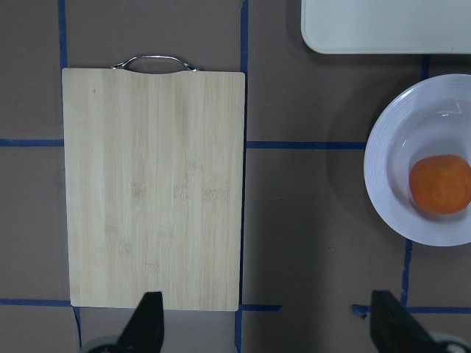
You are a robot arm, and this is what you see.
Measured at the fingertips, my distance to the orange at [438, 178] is 34.8cm.
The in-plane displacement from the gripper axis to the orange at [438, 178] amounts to 23.0cm right and 2.8cm up.
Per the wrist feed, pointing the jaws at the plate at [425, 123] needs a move up.
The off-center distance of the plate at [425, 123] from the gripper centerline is 23.6cm right.
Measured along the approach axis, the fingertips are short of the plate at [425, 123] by 30.9cm.
